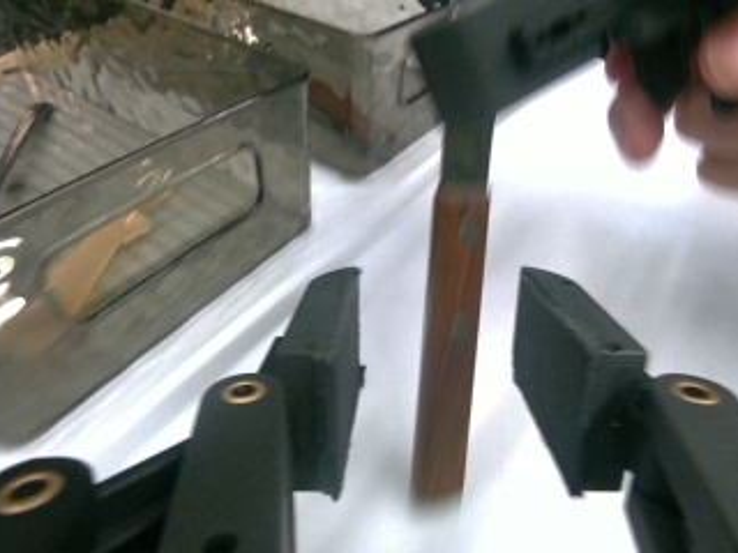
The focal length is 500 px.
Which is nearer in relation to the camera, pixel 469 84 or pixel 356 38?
pixel 469 84

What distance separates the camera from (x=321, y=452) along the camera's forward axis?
0.08 m

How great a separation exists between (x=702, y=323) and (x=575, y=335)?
0.18 m

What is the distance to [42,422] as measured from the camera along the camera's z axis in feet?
0.54

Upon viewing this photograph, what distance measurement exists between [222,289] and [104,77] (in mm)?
169

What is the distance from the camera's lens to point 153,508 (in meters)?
0.06

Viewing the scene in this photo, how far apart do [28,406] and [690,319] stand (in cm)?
25.7

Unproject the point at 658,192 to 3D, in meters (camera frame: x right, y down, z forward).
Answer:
(0.172, -0.050, 0.287)

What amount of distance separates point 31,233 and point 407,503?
13.1 cm

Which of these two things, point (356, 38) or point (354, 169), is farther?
point (354, 169)

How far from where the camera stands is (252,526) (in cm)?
4.8

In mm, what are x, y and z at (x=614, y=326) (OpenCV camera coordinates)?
(39, 8, 76)

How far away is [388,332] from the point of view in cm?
20.3

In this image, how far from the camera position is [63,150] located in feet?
0.91

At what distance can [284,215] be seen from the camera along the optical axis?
0.22 meters

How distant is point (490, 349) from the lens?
20.0cm

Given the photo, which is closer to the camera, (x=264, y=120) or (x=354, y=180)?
(x=264, y=120)
